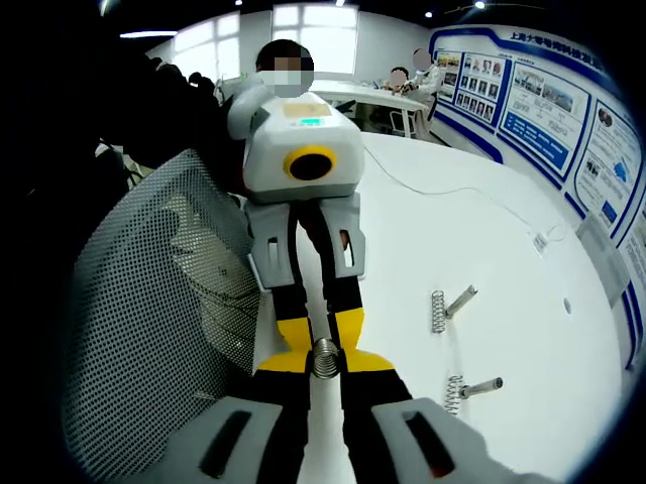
Which is nearer to us in this shot, the spot at (214, 327) or the spot at (399, 187)?
the spot at (214, 327)

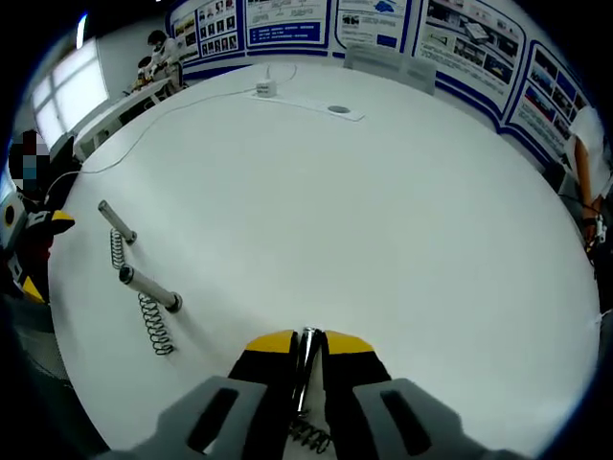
Which is nearer to us in this shot, the spot at (342, 207) or the spot at (412, 339)?
the spot at (412, 339)

